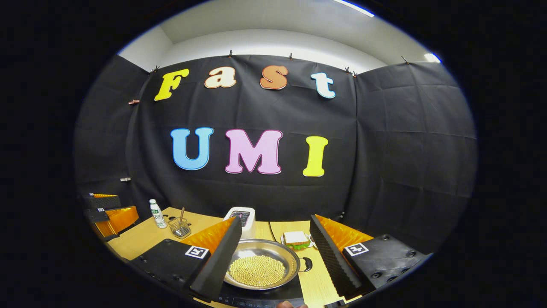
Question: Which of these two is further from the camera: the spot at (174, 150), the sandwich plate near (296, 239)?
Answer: spot at (174, 150)

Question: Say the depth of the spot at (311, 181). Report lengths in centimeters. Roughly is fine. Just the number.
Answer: 92

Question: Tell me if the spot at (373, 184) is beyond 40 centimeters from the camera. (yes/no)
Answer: yes

